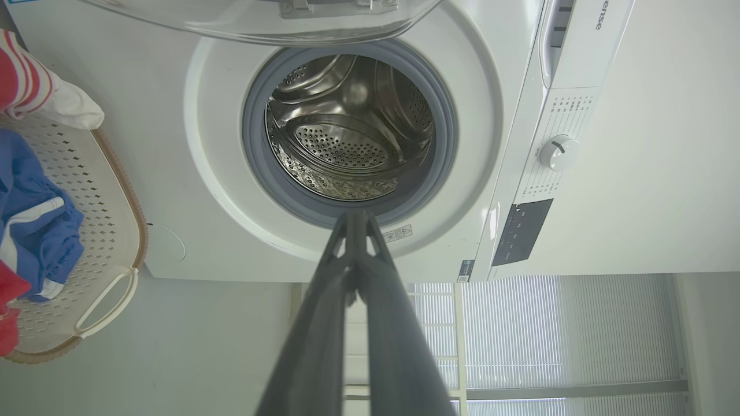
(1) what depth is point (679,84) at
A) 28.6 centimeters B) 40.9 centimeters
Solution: B
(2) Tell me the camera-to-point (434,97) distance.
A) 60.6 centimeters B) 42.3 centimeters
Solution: B
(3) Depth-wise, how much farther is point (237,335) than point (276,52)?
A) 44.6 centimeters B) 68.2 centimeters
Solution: B
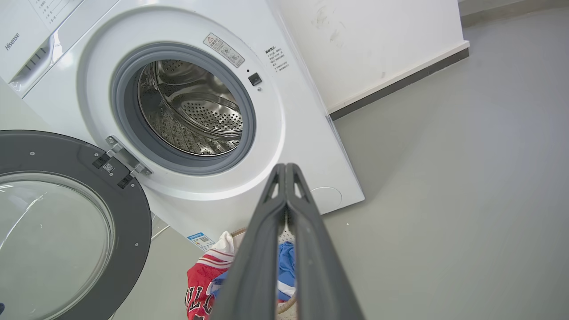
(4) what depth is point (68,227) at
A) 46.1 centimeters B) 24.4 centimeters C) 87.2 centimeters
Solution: A
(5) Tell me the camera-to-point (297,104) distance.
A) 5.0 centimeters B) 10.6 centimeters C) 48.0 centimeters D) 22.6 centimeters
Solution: C
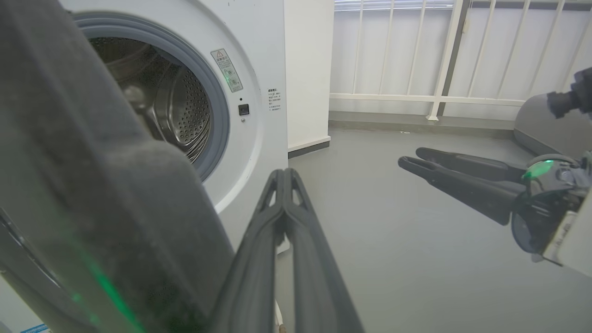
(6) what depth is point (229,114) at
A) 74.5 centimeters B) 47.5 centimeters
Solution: B
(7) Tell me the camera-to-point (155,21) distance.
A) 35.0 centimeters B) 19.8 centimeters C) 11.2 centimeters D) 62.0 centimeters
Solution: A
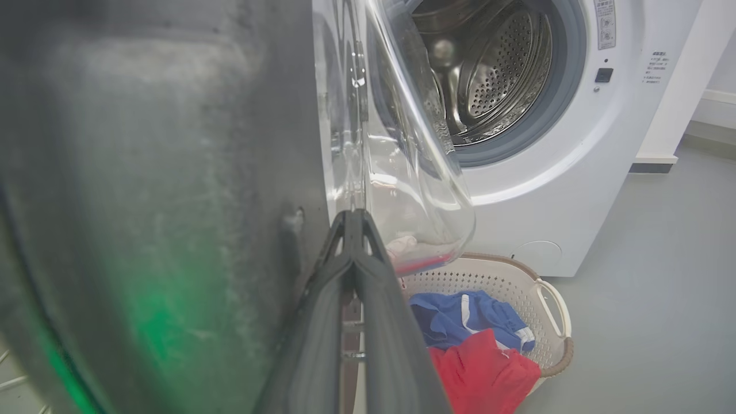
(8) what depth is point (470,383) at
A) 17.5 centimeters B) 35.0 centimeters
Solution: B
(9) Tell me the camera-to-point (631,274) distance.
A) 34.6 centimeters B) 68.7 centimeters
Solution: B
